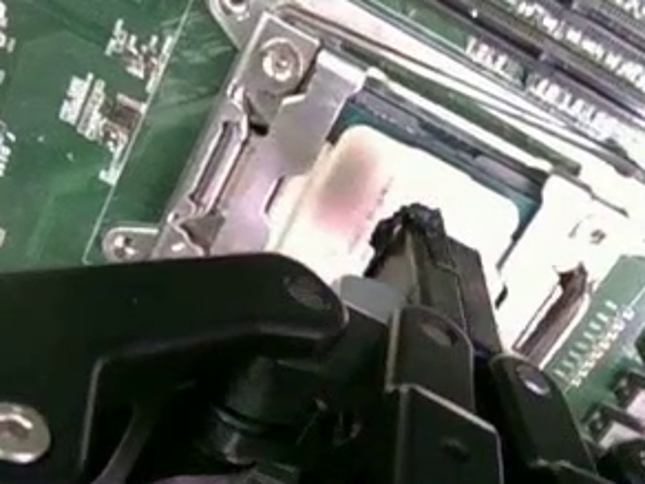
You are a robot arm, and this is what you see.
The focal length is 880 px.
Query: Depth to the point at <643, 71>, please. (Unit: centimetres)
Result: Roughly 16.3 cm.
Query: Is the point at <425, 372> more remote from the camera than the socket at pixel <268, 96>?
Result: No
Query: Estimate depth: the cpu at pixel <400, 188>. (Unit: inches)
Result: Its depth is about 6.7 in.
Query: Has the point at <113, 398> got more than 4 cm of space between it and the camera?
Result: Yes
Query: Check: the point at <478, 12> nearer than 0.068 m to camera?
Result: No
